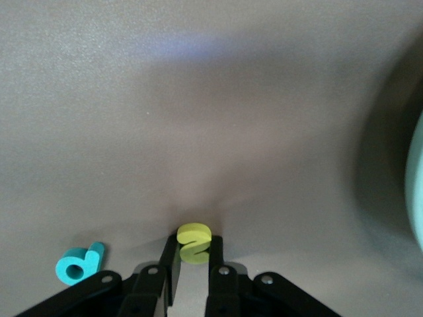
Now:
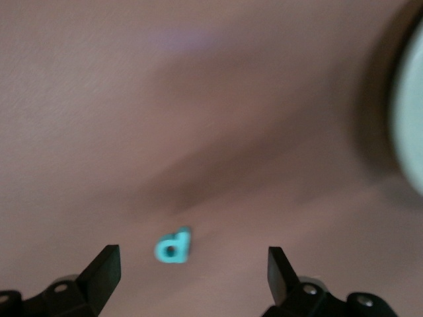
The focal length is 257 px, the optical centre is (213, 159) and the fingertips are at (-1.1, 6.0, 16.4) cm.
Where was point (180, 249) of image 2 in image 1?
[85, 273]
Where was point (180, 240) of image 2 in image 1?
[87, 261]
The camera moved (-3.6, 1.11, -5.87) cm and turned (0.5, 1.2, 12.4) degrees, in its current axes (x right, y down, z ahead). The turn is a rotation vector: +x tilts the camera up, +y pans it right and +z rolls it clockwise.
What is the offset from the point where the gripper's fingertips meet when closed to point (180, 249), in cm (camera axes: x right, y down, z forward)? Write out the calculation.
In image 1: (85, 273)
Lens distortion: small
Without the rotation = (85, 273) rotated by (-0.5, -1.2, -12.4) degrees = (106, 303)
Shift in x = 106 - 180 = -74 px
Pixels from centre = 106 - 213 = -107 px
Depth = (focal length · move right - pixels from centre · move ahead) / shift = (257 · (-3.6) - (-107) · (-5.87)) / (-74) = (-925.2 - 628.09) / (-74) = -1553.29 / (-74) = 21.0 cm
Right of the camera = (x - centre x) · depth / focal length = (180 - 213) · 21.0 / 257 = -2.7 cm
Down from the camera = (y - centre y) · depth / focal length = (249 - 159) · 21.0 / 257 = 7.4 cm
Offset = (right, down, depth) - fingertips = (-2.7, 7.4, 21.0) - (-1.1, 6.0, 16.4) = (-1.6, 1.4, 4.6) cm
Between the fingers? no
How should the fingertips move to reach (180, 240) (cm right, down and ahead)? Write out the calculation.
In image 1: (87, 261)
Lens distortion: small
Without the rotation = (87, 261) rotated by (-0.5, -1.2, -12.4) degrees = (105, 290)
Shift in x = 105 - 180 = -75 px
Pixels from centre = 105 - 213 = -108 px
Depth = (focal length · move right - pixels from centre · move ahead) / shift = (257 · (-3.6) - (-108) · (-5.87)) / (-75) = (-925.2 - 633.96) / (-75) = -1559.16 / (-75) = 20.8 cm
Right of the camera = (x - centre x) · depth / focal length = (180 - 213) · 20.8 / 257 = -2.7 cm
Down from the camera = (y - centre y) · depth / focal length = (240 - 159) · 20.8 / 257 = 6.6 cm
Offset = (right, down, depth) - fingertips = (-2.7, 6.6, 20.8) - (-1.1, 6.0, 16.4) = (-1.6, 0.6, 4.4) cm
Between the fingers? no
